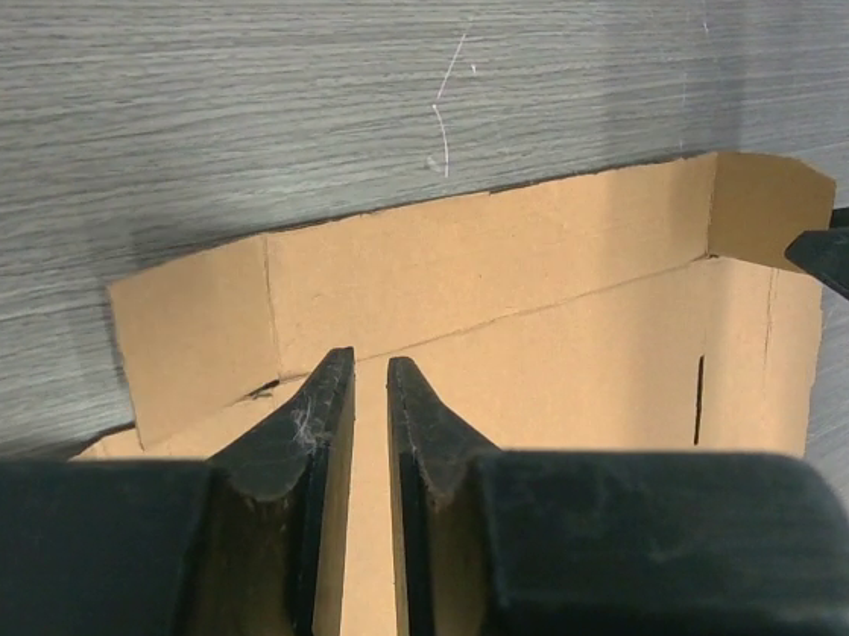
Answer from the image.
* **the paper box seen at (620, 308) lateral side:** right
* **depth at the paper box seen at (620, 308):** 30.7 cm
